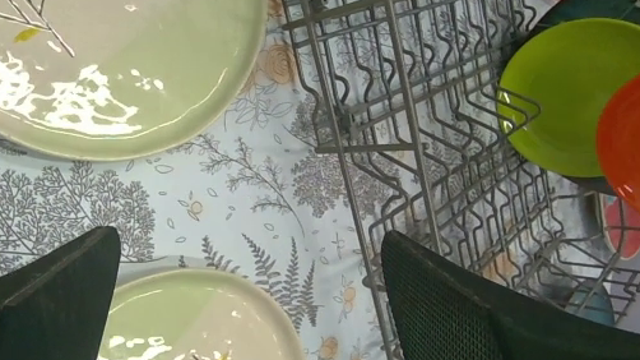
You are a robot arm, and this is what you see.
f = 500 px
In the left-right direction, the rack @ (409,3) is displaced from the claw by 13.3 centimetres to the right.
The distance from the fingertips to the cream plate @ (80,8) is 17.4 centimetres.
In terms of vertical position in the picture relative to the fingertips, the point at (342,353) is further down.
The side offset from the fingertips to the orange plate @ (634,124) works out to 29.7 centimetres to the right.
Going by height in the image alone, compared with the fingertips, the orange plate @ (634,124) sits higher.
